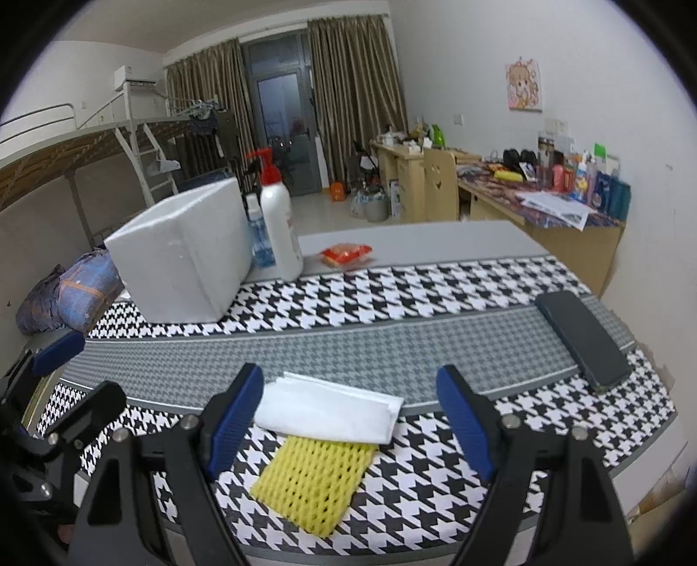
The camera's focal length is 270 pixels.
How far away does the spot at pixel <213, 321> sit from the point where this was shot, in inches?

13.4in

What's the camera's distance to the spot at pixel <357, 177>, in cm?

318.2cm

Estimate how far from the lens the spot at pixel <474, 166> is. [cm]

105.2cm

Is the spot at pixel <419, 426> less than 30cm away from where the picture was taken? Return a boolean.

true

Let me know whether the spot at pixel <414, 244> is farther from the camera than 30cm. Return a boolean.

true

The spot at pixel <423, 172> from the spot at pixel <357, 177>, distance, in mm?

1743mm

